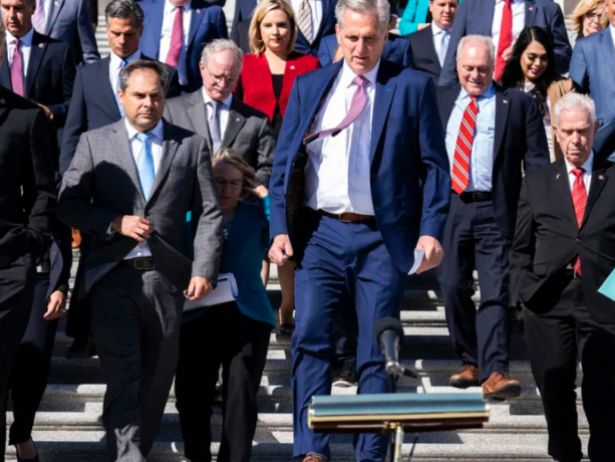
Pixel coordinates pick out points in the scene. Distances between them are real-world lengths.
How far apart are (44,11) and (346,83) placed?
4524mm

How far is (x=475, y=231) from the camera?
28.6ft

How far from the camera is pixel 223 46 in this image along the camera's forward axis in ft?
28.4

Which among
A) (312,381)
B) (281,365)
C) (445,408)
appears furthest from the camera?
(281,365)

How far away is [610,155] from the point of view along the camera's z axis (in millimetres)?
9916

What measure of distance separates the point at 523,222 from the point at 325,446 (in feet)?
5.94

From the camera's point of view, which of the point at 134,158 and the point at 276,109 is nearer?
the point at 134,158

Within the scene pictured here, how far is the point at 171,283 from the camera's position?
7343mm

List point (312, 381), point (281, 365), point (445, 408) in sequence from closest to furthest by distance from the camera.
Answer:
point (445, 408) → point (312, 381) → point (281, 365)

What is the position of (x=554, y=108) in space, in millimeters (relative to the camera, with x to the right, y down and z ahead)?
(1360, -672, 9146)

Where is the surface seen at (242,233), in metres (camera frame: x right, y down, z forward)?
(-0.31, 0.01, 7.84)

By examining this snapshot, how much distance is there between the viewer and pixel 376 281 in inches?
272

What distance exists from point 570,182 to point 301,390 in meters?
1.90

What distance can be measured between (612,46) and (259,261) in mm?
3343

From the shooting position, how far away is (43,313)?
784 cm

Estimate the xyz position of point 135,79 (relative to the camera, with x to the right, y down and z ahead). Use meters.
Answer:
(-0.77, -0.67, 7.46)

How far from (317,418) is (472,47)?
4525 millimetres

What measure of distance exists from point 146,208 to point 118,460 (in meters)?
1.13

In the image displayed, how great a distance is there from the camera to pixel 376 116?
7.05 m

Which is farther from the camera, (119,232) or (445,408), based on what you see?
(119,232)

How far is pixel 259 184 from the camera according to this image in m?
8.11

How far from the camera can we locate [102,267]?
7.30 metres

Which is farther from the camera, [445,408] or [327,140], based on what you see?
[327,140]
